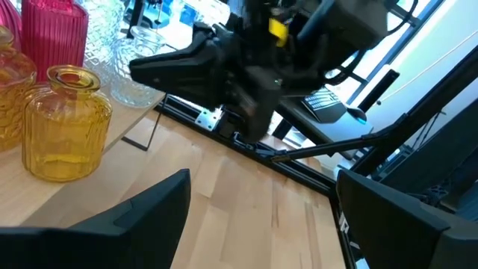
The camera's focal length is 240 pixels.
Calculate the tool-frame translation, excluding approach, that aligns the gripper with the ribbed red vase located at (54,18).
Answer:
18.4 cm to the left, then 8.3 cm up
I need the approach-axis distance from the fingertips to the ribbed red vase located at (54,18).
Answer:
14.8 cm
